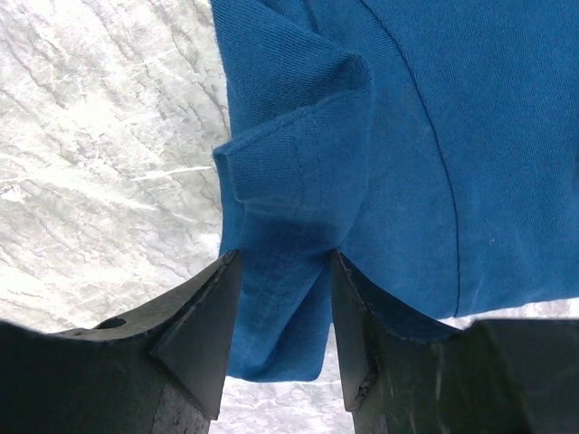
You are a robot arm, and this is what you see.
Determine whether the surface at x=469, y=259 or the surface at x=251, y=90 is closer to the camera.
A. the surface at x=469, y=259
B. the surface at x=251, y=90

B

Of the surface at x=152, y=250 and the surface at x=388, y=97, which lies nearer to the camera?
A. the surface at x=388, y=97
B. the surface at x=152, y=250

A

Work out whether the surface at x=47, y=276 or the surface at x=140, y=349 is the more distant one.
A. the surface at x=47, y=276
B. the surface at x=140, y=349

A

